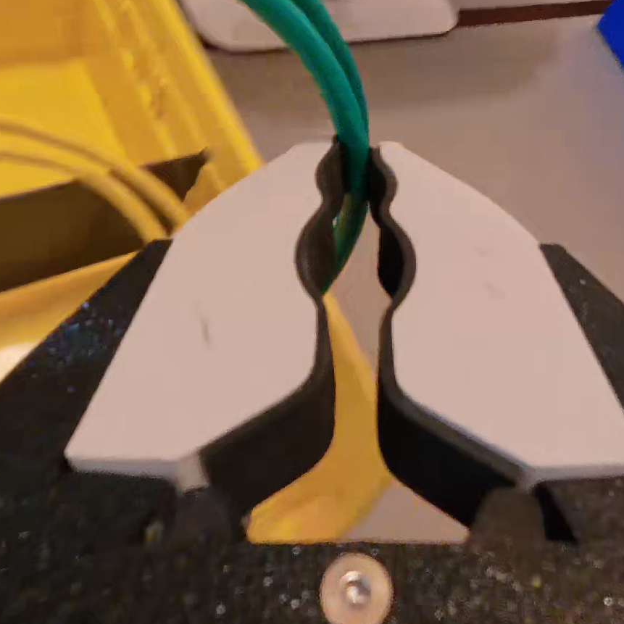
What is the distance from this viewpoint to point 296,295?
86 mm

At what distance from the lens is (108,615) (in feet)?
0.182

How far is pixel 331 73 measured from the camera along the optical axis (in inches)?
3.96

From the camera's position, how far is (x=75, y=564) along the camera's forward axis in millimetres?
62

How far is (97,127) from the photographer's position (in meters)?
0.313

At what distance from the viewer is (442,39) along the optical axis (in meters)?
0.431

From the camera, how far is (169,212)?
0.226 meters
